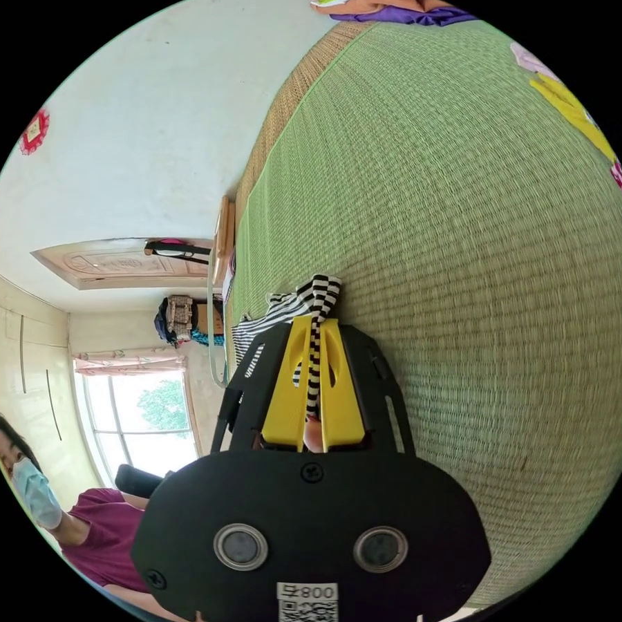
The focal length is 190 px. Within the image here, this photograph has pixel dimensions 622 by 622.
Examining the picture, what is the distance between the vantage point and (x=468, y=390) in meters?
0.085

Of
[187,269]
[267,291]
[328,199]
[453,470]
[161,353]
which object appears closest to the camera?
[453,470]

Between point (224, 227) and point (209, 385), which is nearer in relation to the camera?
point (224, 227)

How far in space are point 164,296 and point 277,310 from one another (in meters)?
2.699

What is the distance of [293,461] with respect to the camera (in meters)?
0.045

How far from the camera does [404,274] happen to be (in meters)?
0.132

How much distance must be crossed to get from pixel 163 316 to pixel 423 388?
2725mm

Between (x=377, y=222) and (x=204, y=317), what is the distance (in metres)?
2.806

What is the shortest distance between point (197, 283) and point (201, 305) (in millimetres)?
487

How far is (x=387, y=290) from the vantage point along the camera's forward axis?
0.146 metres

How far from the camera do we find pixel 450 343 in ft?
0.328

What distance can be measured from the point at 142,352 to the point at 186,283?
164.4cm

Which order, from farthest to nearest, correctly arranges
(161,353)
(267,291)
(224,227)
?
(161,353) > (224,227) > (267,291)

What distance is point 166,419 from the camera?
8.455 feet

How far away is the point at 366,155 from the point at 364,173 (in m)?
0.023

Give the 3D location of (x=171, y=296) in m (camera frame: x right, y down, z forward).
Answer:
(-1.858, -0.219, 2.182)

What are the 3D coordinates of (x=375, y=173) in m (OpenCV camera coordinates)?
(0.060, -0.130, 0.151)

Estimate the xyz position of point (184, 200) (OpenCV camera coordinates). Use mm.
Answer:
(-691, -614, 829)

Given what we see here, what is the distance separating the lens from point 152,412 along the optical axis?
2474 mm

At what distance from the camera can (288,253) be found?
1.048 feet

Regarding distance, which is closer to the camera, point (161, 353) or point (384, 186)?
point (384, 186)

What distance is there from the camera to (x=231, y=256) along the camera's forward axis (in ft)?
2.679

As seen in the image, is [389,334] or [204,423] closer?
[389,334]
